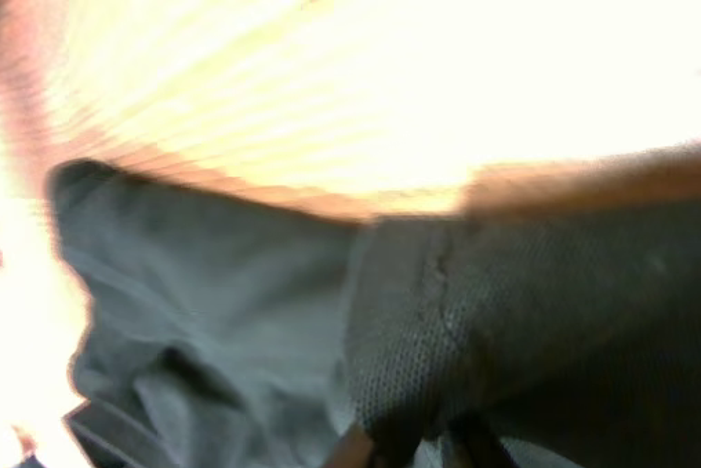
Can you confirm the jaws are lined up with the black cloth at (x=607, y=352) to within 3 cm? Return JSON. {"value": false}
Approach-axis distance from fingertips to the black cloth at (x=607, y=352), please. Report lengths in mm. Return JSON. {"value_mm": 14}
